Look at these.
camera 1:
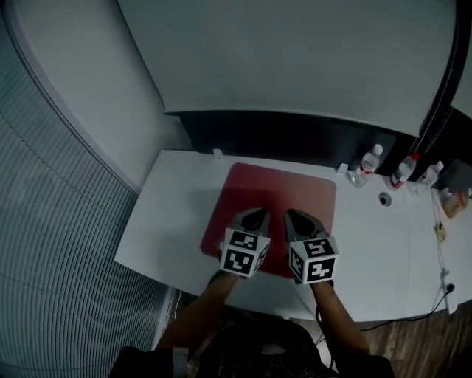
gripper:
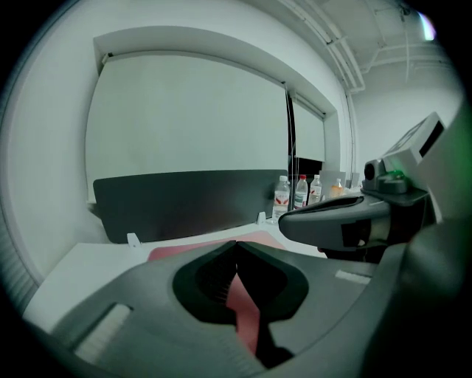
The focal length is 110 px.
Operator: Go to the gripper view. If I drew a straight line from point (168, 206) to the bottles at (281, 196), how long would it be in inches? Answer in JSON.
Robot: {"value_in": 17.3}
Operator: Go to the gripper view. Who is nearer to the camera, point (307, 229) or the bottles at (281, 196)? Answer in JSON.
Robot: {"value": "point (307, 229)"}
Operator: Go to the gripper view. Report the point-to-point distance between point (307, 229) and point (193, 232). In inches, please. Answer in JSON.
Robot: {"value_in": 16.1}
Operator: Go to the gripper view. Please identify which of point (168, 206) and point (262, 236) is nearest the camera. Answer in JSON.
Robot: {"value": "point (168, 206)"}
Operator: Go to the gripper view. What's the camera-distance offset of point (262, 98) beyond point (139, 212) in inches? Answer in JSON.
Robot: {"value_in": 12.9}
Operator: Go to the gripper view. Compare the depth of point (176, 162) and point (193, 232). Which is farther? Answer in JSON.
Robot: {"value": "point (176, 162)"}
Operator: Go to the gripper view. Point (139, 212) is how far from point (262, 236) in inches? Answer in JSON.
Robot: {"value_in": 17.8}
